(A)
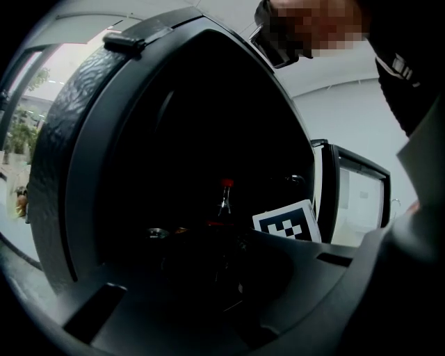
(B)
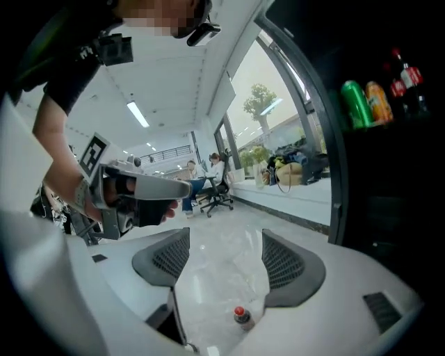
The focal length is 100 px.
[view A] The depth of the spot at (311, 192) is twenty-one centimetres.
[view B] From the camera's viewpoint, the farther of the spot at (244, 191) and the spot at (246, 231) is the spot at (244, 191).
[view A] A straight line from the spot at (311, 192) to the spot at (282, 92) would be twenty-three centimetres long.
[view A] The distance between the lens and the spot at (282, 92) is nine centimetres.
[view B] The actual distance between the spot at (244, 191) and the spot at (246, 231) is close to seventy-seven centimetres.
